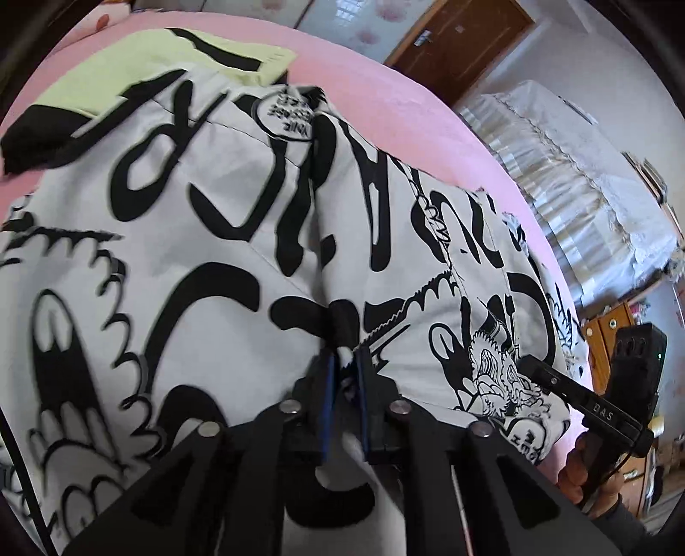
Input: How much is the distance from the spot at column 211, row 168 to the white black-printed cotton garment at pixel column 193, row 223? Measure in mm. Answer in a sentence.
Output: The vector from the spot at column 211, row 168 to the white black-printed cotton garment at pixel column 193, row 223 has a length of 34mm.
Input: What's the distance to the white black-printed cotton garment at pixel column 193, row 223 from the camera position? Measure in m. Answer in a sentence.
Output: Looking through the camera, the white black-printed cotton garment at pixel column 193, row 223 is about 0.102m away.
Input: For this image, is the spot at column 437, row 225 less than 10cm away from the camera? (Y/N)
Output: N
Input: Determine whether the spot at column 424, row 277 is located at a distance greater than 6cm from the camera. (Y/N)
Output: Y
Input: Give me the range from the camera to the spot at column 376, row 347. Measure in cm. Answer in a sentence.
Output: The spot at column 376, row 347 is at a depth of 12.4cm.
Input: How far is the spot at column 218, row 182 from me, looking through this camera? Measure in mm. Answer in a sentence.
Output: Looking through the camera, the spot at column 218, row 182 is about 115mm away.
